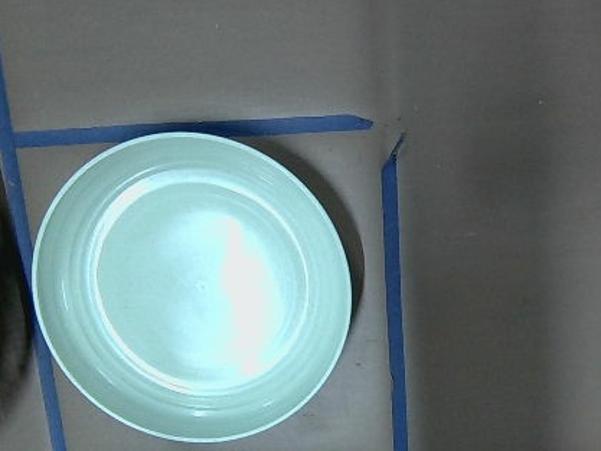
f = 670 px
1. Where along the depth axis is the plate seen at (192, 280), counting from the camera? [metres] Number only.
0.433
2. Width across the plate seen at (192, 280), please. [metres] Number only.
0.198
